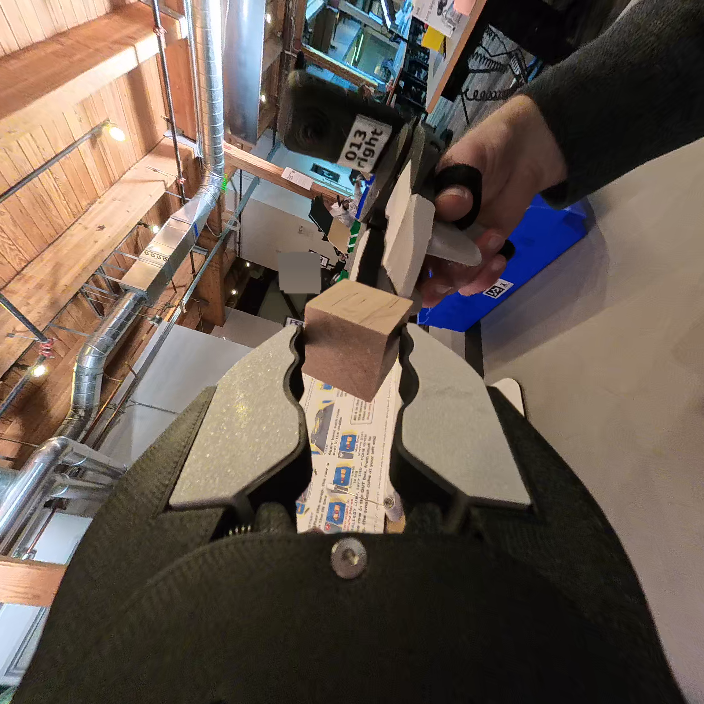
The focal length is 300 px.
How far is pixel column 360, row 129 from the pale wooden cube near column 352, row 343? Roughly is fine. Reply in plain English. Somewhere around 18 cm.
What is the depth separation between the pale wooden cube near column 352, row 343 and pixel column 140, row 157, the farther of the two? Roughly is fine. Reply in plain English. The gap is 347 cm.
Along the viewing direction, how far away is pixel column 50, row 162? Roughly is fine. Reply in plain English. It's about 246 cm away.
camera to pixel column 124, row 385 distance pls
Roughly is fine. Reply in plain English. 393 cm, roughly.
